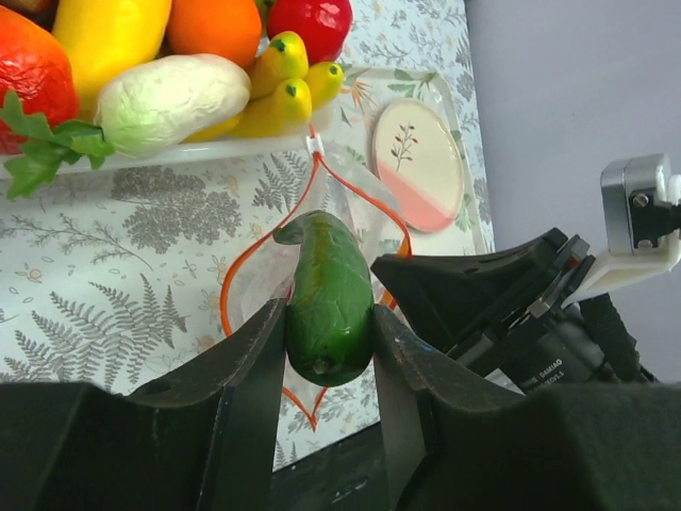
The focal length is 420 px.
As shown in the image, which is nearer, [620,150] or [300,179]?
[300,179]

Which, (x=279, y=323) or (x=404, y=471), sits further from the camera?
(x=279, y=323)

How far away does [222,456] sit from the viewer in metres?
0.065

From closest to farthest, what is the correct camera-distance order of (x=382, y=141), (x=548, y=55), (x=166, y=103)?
1. (x=166, y=103)
2. (x=382, y=141)
3. (x=548, y=55)

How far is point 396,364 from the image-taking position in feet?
0.304

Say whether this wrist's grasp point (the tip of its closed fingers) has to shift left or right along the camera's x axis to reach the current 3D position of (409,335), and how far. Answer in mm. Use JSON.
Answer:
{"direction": "right", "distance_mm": 21}

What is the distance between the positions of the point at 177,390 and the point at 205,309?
371mm

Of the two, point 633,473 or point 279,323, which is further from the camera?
point 279,323

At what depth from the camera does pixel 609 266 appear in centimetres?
19.3

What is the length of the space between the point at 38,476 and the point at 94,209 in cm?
39.1

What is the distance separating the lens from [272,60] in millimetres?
295

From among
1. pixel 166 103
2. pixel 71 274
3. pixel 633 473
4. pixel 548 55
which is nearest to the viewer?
pixel 633 473

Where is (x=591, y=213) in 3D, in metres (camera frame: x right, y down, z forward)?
(0.450, -0.080, 0.719)

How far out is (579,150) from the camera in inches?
28.52

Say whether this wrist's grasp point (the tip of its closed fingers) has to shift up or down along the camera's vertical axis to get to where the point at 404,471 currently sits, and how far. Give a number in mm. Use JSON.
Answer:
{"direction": "down", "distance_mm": 24}

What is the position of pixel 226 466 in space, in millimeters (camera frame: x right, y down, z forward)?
(-17, 34, 67)

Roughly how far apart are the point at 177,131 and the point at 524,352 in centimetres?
25.1

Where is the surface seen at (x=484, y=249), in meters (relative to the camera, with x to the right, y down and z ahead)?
(0.275, -0.018, 0.752)

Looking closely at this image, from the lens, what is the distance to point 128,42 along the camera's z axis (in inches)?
10.73

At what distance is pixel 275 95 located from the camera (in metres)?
0.311

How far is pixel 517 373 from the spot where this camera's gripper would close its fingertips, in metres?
0.139

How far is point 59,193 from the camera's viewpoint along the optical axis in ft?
1.148

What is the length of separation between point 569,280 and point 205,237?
0.336 meters

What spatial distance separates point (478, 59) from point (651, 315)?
57.5 centimetres

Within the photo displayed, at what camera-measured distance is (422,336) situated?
0.921ft

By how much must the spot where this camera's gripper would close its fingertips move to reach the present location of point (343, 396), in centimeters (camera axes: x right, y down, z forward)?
(1.5, 15.7, 38.3)

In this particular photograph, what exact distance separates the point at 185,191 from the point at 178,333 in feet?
0.467
